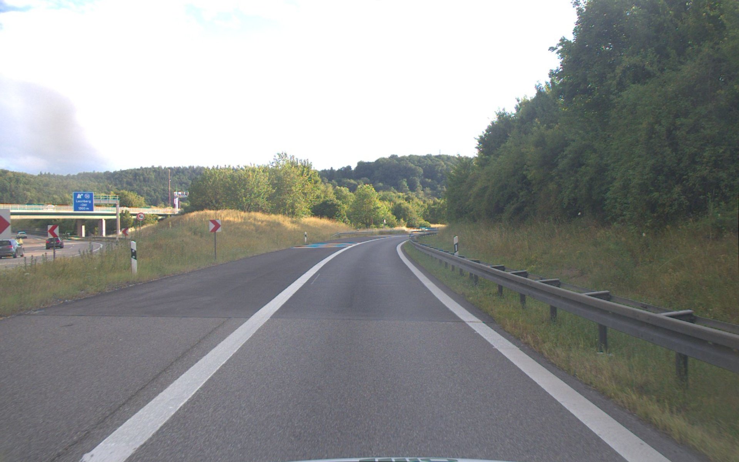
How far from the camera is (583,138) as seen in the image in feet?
70.5

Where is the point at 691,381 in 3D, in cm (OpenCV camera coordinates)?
(306, 143, 603)

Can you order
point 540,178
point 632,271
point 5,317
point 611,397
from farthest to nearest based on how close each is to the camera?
1. point 540,178
2. point 632,271
3. point 5,317
4. point 611,397

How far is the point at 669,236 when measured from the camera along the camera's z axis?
52.0 ft

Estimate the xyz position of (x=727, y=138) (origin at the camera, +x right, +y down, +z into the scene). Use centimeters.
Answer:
(870, -209, 1537)

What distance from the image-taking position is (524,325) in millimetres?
9813

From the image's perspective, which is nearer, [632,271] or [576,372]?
[576,372]

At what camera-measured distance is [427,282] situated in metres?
17.7

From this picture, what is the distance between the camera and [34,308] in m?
11.2

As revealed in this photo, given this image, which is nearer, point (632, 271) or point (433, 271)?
point (632, 271)

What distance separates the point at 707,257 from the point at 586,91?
14.1 m

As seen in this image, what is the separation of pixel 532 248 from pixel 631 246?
8.13 meters

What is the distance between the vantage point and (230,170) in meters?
73.5

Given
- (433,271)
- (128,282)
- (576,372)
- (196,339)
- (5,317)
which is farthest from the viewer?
(433,271)

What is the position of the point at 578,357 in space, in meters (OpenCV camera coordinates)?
(2.37, 1.45, 7.28)

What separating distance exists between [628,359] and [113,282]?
12487 mm

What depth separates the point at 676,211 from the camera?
648 inches

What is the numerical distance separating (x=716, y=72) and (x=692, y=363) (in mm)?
12648

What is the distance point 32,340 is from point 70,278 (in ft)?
24.7

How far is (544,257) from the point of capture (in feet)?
69.2

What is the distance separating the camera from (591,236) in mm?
19824

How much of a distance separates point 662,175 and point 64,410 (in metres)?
15.3

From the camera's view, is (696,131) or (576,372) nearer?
(576,372)
